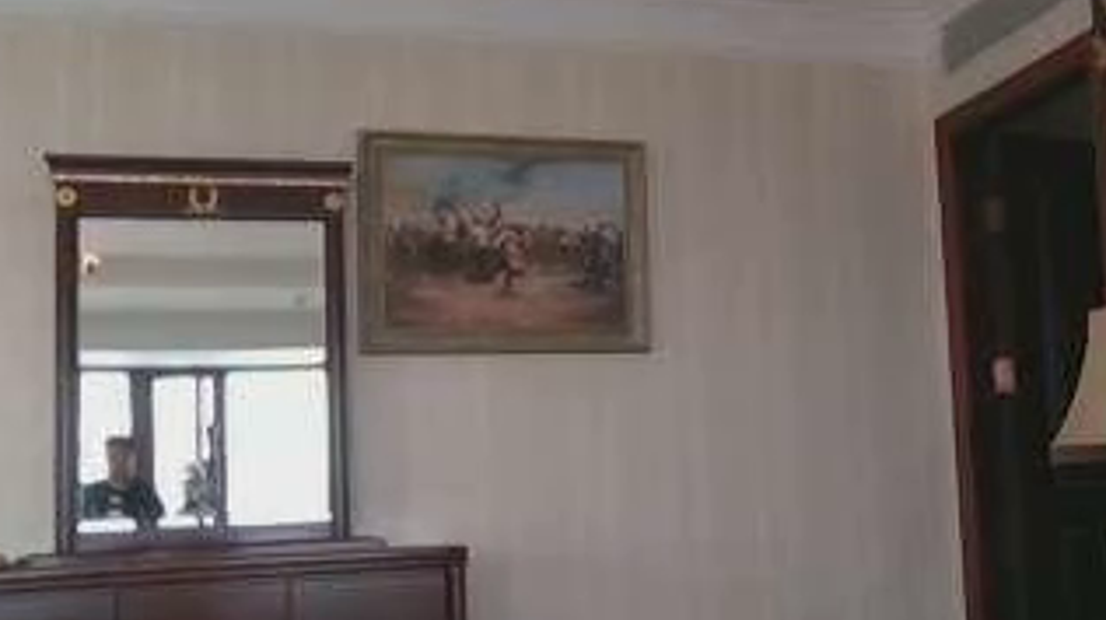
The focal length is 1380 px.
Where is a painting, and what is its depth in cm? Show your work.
Position in the image: (502, 246)
Edge pixels: (362, 243), (645, 243)
Apparent size = 645 - 362 = 283 px
Real size ~ 77.6 cm
Depth = focal length * real size / apparent size = 1380 * 77.6 / 283 = 378.4 cm
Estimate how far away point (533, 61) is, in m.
3.838
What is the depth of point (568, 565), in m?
3.696
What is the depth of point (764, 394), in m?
3.945
